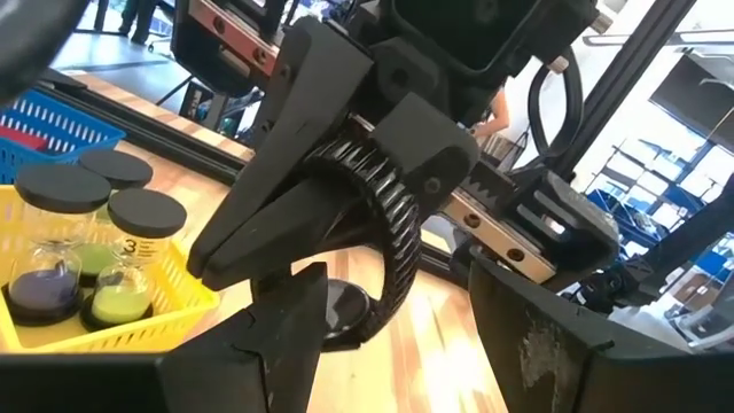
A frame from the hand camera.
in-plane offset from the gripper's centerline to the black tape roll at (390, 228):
0.4 centimetres to the left, 1.5 centimetres up
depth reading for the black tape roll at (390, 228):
10.2 centimetres
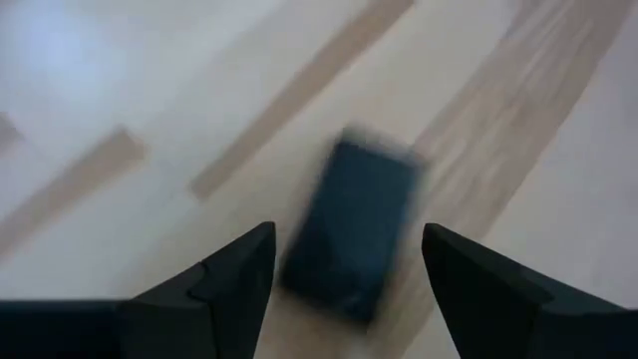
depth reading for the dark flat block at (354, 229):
10.9 centimetres
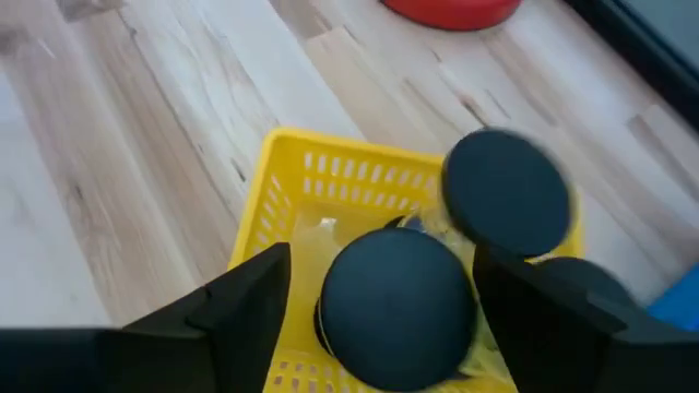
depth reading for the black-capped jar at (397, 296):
10.0 centimetres
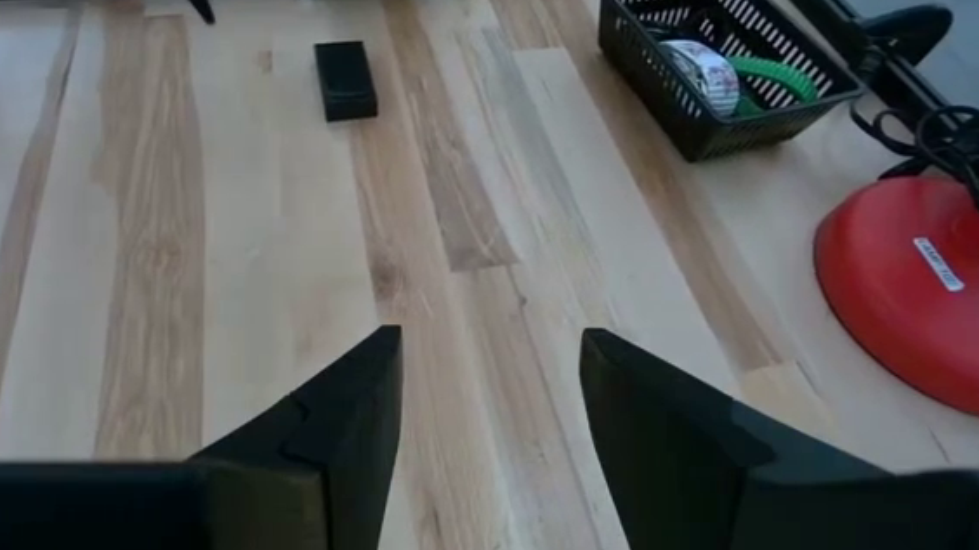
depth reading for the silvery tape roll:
34.4 centimetres
